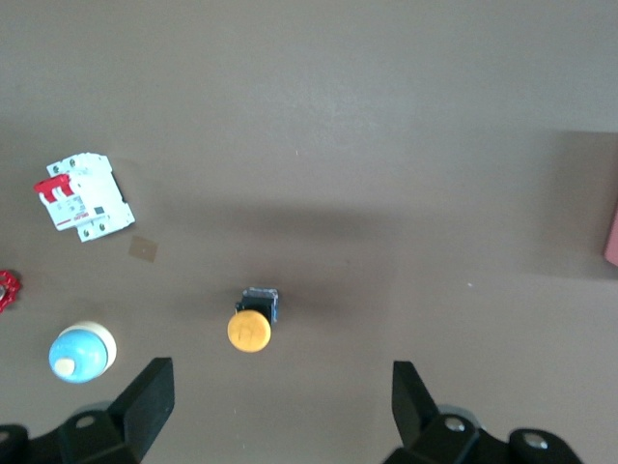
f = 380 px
hand lateral shift for the yellow button: 4.5 centimeters left
the yellow button depth value: 33.4 centimeters
